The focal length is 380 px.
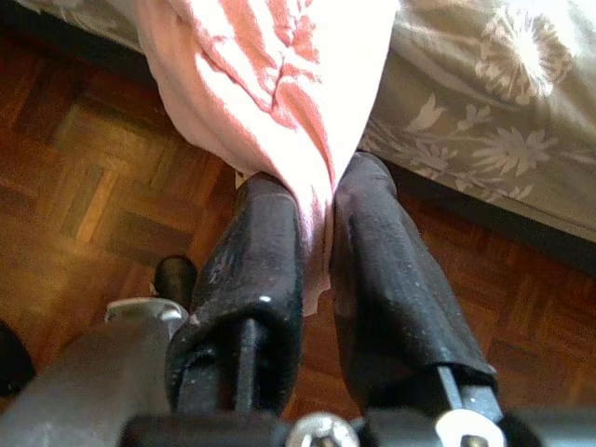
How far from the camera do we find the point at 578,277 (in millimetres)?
866

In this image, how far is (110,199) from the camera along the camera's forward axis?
647mm

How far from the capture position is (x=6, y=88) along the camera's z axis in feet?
2.017

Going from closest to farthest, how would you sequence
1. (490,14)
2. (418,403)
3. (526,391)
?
(418,403)
(490,14)
(526,391)

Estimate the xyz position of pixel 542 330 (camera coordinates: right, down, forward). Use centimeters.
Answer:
(57.5, 25.2, 84.7)

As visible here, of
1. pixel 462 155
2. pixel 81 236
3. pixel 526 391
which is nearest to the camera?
pixel 462 155

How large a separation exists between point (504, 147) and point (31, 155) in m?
0.716

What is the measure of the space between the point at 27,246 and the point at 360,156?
711mm

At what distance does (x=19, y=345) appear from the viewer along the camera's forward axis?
0.613m

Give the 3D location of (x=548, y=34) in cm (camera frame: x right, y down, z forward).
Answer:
(23.4, -17.2, 33.6)

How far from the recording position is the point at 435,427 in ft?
0.182

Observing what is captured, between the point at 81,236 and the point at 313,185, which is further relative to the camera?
the point at 81,236

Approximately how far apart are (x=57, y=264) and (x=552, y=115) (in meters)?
0.740

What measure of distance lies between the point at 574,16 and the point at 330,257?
41.2 centimetres

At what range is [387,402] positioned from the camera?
7.9 centimetres

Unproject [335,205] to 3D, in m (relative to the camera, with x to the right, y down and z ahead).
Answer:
(0.008, -0.003, 0.075)

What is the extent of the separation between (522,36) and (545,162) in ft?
0.571

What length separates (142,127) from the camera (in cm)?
65.8

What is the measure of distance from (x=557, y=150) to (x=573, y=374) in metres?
0.725

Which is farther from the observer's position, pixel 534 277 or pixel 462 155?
pixel 534 277

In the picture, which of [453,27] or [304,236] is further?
[453,27]

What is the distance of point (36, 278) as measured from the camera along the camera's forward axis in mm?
622

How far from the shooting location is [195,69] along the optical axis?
8.1cm
